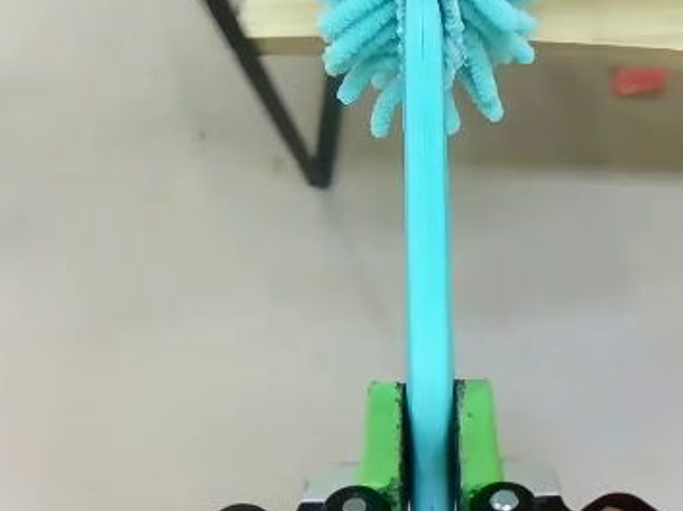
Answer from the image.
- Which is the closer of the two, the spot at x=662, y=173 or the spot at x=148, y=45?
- the spot at x=662, y=173
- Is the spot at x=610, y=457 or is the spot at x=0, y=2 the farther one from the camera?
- the spot at x=0, y=2
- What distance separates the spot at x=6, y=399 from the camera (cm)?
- about 42.2 centimeters
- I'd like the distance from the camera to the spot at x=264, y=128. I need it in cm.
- about 43.9 centimeters
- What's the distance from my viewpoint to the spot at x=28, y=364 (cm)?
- about 42.6 centimeters
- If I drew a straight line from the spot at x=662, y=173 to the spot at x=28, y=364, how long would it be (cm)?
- about 41.9 centimeters
